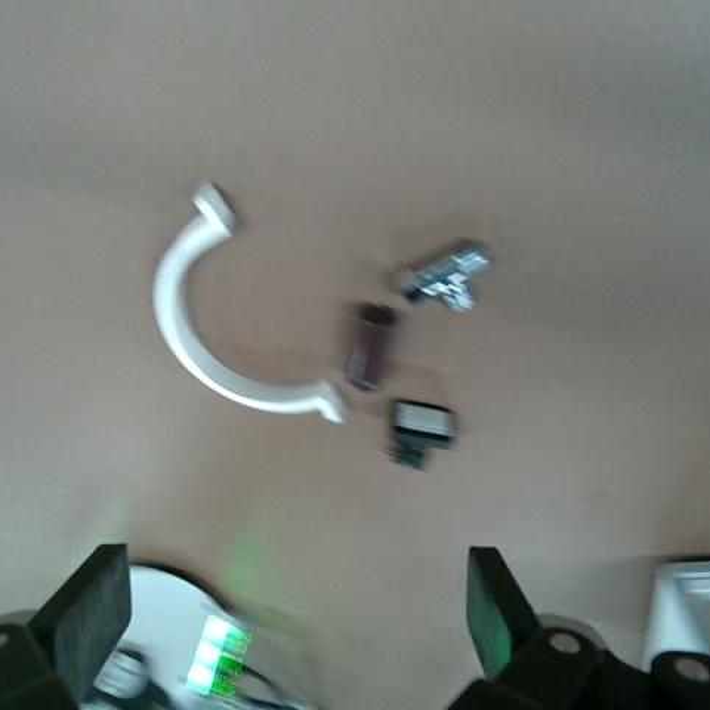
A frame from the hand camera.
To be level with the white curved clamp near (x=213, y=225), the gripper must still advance 23.0 centimeters.
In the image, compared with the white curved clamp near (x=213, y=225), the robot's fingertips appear lower.
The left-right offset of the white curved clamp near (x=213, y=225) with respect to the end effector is 7.1 centimeters left.
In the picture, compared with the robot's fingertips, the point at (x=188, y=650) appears lower.
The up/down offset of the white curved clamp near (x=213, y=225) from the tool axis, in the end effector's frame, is 13.3 centimeters up.
